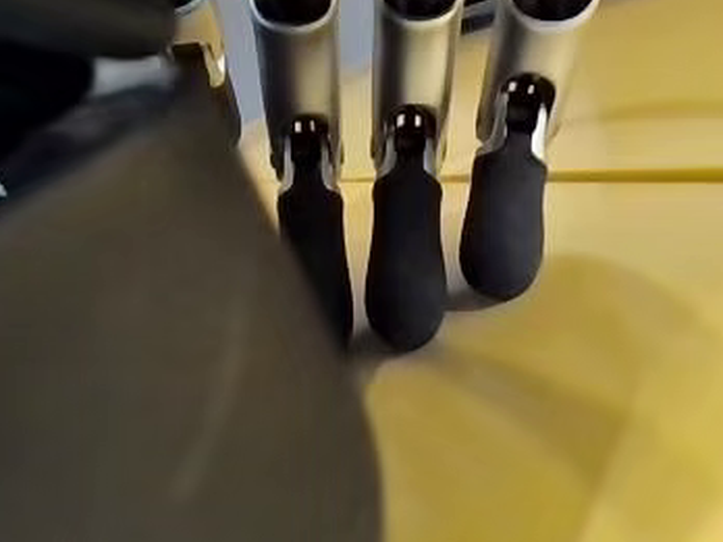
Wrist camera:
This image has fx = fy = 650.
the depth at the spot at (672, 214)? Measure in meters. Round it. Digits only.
0.11
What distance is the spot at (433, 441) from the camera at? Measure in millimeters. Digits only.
101
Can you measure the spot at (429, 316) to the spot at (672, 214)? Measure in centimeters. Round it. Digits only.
4
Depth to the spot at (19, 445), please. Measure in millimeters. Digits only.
50
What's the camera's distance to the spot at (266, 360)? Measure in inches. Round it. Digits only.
3
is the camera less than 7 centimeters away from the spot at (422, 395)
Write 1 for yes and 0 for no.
0
